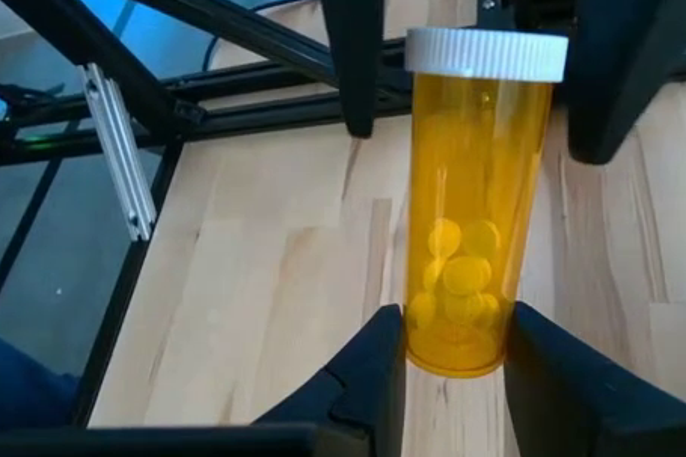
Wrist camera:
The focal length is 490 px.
How long is the white cap at [448, 52] physically? Roughly is fine. around 3 cm
Please report the distance between the lens and the white cap at [448, 52]. Roughly is fine. around 8 cm
